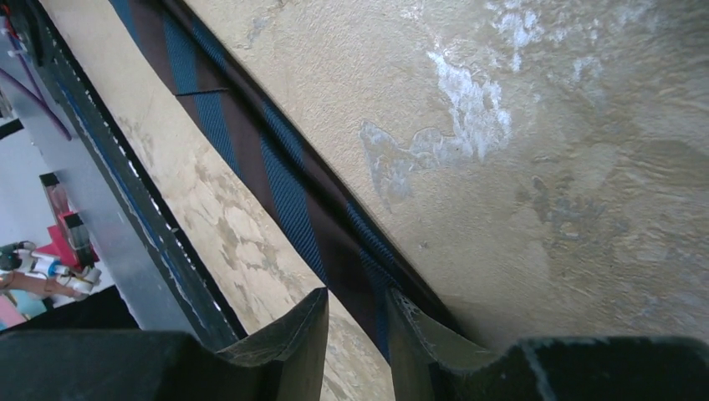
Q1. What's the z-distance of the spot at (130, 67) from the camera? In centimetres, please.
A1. 26.6 centimetres

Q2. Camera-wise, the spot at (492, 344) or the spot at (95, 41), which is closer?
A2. The spot at (492, 344)

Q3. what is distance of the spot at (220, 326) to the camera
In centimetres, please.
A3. 34.8 centimetres

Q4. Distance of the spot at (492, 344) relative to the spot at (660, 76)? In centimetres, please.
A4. 9.5 centimetres

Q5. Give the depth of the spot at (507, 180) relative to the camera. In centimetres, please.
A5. 10.1 centimetres

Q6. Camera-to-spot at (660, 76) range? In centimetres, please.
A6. 7.1 centimetres

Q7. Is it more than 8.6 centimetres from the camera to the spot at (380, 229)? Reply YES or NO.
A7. YES

